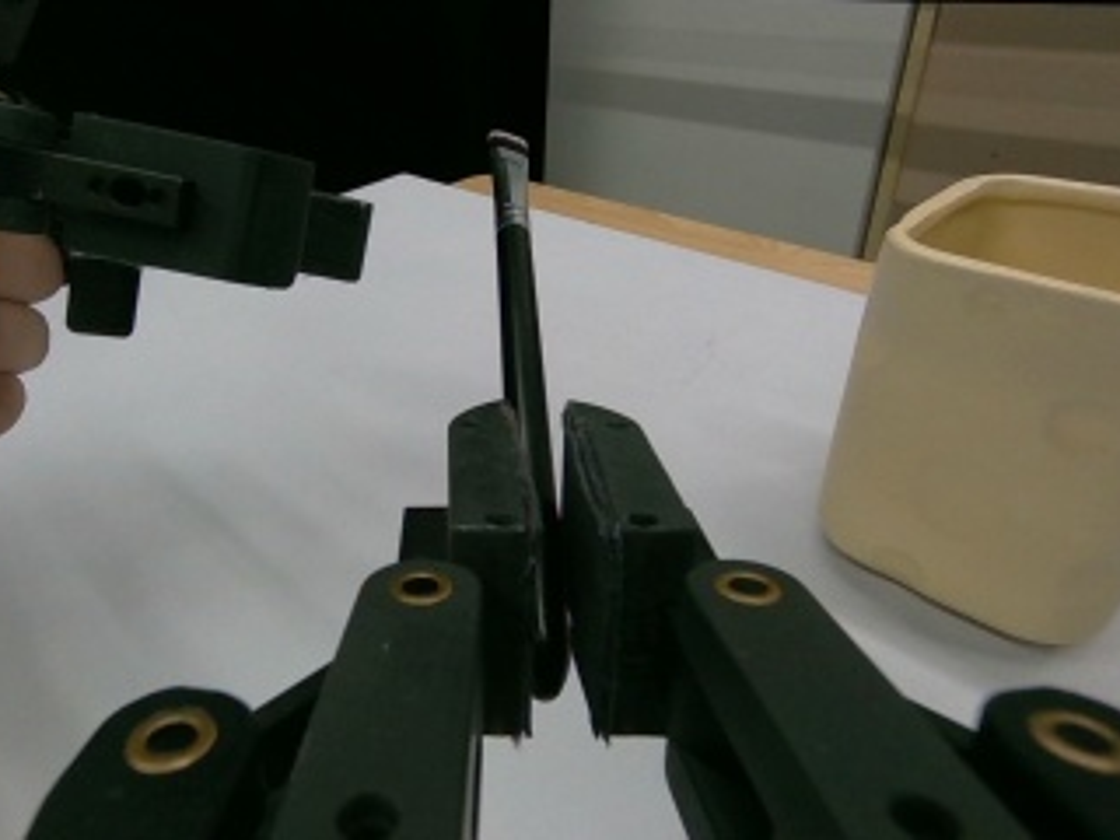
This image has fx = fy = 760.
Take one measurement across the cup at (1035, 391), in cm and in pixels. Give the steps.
Actual span ≈ 13.1 cm
Edges: (980, 623), (1086, 184)
Span in the image = √((1086 − 980)² + (623 − 184)²) = 452 px
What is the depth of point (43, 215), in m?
0.133
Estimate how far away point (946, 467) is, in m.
0.205
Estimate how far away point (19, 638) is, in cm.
24.5
